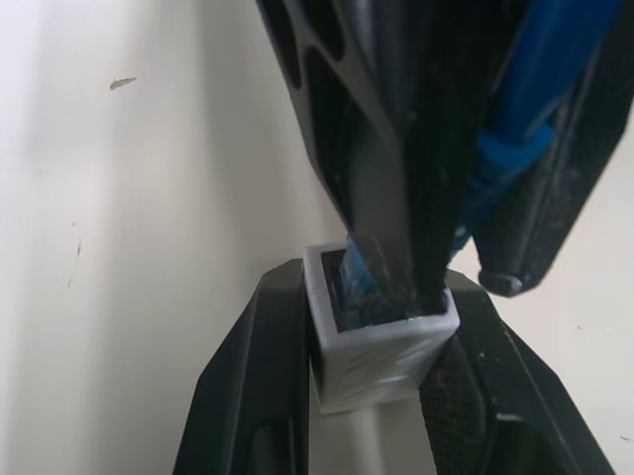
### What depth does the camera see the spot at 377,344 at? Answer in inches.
2.7 in

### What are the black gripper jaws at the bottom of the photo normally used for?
They are normally used to grasp and hold objects.

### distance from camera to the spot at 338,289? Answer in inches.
2.9 in

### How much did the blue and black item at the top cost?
I can't tell its price from the photo.

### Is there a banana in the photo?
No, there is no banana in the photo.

